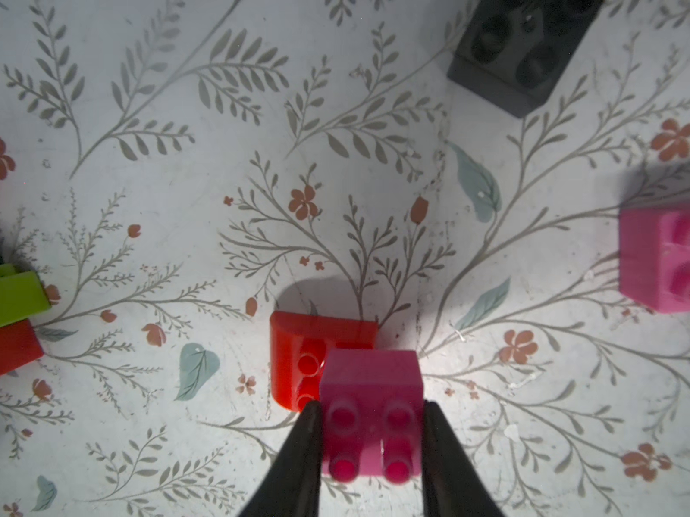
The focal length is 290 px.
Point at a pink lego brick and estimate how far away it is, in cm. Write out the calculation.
Pixel: (373, 381)
Edge pixels: (323, 415), (422, 417)
Apparent span = √((422 - 323)² + (417 - 415)²) = 99 px
True span ≈ 2.9 cm
Depth = focal length × true span / apparent span = 290 × 2.9 / 99 = 8.5 cm
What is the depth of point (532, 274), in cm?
11.8
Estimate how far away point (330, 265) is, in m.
0.13
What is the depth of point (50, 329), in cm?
14.7
